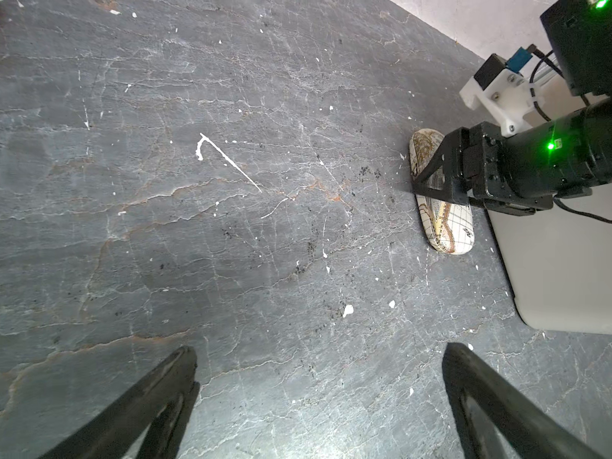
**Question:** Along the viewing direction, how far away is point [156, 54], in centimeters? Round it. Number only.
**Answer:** 23

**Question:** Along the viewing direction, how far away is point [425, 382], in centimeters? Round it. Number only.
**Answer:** 24

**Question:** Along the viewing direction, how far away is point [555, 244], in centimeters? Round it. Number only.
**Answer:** 29

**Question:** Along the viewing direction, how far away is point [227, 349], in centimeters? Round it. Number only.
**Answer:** 19

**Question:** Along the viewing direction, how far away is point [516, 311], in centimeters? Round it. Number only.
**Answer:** 33

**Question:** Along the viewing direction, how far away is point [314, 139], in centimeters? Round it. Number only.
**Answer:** 28

